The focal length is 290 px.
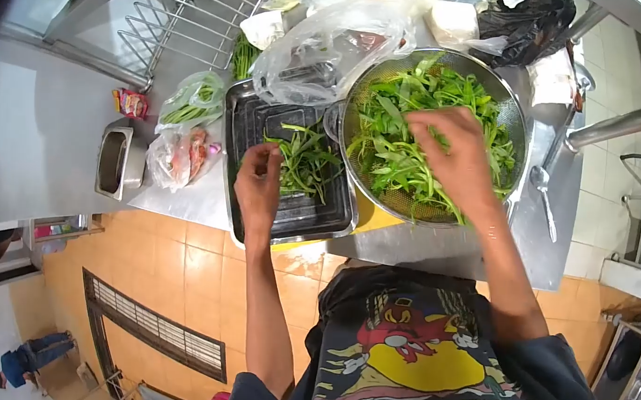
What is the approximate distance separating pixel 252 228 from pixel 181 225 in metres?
1.514

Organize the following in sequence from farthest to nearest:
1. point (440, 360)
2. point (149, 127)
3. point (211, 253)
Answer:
point (211, 253) > point (149, 127) > point (440, 360)

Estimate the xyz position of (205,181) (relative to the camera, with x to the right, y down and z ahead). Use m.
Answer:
(-0.267, -0.048, 0.628)

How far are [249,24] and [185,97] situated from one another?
0.700ft

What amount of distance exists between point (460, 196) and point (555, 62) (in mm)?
438

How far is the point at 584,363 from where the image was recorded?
1019 millimetres

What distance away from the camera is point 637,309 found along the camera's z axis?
88.5 centimetres

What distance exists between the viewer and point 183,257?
1.656m

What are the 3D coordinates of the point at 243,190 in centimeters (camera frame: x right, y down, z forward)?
(-11.3, -1.5, 40.8)

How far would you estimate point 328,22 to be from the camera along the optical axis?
1.321 feet

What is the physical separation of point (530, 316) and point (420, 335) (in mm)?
147

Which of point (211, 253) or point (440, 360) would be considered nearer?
point (440, 360)

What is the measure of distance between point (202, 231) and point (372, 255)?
4.772 ft

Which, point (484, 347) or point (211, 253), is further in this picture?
point (211, 253)

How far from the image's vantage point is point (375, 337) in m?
0.327

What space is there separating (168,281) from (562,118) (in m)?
2.151

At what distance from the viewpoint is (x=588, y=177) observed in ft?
3.686

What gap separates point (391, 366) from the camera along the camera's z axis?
26.4 cm

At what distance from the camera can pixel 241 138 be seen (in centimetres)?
57.5

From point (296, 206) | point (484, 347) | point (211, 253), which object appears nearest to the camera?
point (484, 347)

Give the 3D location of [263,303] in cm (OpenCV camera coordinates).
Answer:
(-8.6, 14.3, 38.6)

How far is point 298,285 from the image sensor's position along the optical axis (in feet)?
4.749
